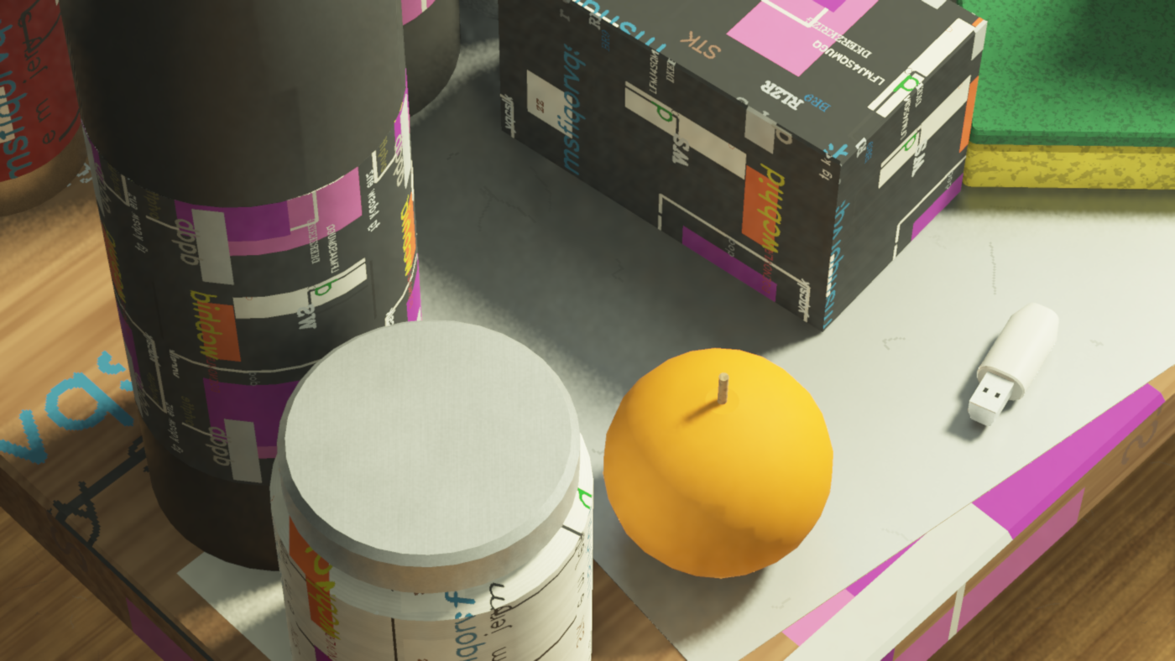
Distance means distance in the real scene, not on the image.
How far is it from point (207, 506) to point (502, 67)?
0.166 metres

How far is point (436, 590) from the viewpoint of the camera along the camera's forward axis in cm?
69.1

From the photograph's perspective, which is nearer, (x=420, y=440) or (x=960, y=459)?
(x=420, y=440)

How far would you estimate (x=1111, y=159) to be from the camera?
2.855 feet

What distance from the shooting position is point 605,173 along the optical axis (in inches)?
34.31

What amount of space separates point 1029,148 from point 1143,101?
0.116ft

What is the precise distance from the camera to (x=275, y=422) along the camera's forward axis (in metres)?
0.749

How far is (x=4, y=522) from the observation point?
187.9cm

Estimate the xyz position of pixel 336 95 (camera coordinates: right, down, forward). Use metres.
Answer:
(-0.055, -0.052, 0.667)

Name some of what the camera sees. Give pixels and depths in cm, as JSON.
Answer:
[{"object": "jar", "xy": [433, 502], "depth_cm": 69.2}, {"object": "box", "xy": [754, 125], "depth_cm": 80.7}]

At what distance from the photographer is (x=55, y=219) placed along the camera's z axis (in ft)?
2.870

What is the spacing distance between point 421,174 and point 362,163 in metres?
0.194

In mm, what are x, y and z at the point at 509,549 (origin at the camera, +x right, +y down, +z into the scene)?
(-18, 50, 688)

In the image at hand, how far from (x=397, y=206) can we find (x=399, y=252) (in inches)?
0.66

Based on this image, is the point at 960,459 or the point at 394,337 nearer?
the point at 394,337

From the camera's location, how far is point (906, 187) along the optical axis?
33.14 inches

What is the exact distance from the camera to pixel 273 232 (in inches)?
27.23
